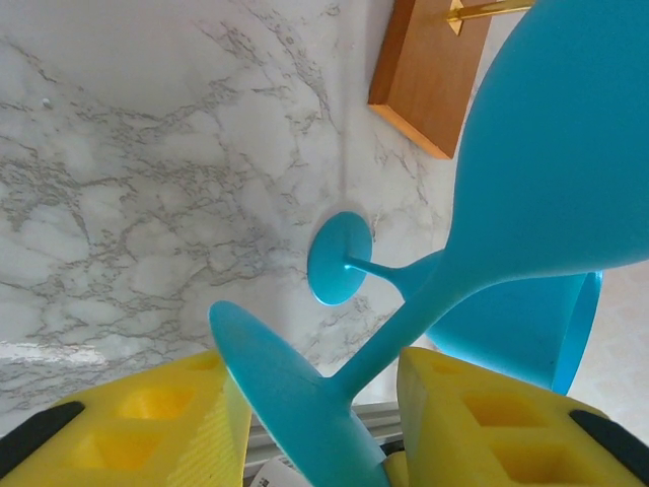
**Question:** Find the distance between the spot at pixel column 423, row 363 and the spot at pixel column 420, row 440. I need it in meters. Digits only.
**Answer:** 0.014

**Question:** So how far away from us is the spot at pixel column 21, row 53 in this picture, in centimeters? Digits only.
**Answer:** 15.0

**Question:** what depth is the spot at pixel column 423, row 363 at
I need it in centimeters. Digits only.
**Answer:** 7.9

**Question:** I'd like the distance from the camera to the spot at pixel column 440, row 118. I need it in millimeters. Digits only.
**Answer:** 342

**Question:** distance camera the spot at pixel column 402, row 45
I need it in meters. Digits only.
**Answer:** 0.286

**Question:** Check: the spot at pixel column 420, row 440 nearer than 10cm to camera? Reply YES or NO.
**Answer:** YES.

